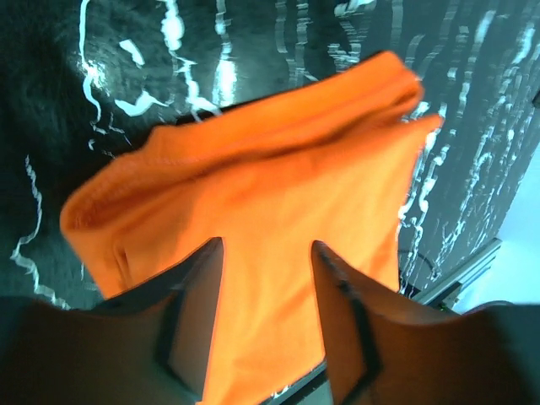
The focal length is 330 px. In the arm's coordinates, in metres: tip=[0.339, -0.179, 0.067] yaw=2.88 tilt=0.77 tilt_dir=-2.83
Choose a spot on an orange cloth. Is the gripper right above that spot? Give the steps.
Orange cloth: pixel (299, 166)
Spot straight below the gripper: (230, 221)
Offset right in the picture ≈ 0.048 m
Offset up in the picture ≈ 0.019 m
Picture right, in the arm's axes = (cos(yaw), sin(yaw)) = (cos(2.88), sin(2.88)) = (-0.966, 0.259)
Picture up, in the arm's axes = (-sin(yaw), cos(yaw)) = (-0.259, -0.966)
Move = offset right · picture right + offset up · picture up = 0.048 · (-0.966, 0.259) + 0.019 · (-0.259, -0.966) = (-0.051, -0.006) m
Goal = tip + move = (0.339, -0.179) + (-0.051, -0.006) = (0.288, -0.185) m
Length of the move = √((-0.051)² + (-0.006)²) = 0.051 m
Lined up (within 0.02 m)? 0.051 ≥ 0.02, so no
